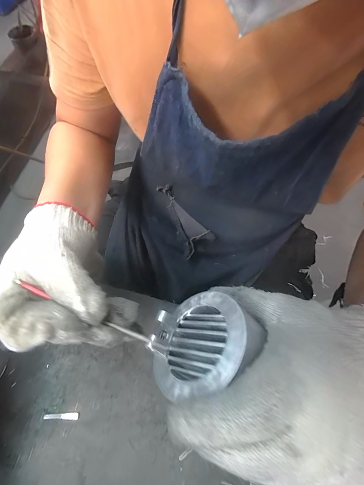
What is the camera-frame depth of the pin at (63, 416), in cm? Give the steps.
Edges: (43, 416), (79, 416)
Actual size across the view ≈ 3.7 cm
Size in pixels = 79 - 43 = 36 px
Focal length ≈ 240 px
Distance = focal length × actual size / size in pixels = 240 × 3.7 / 36 = 24.7 cm
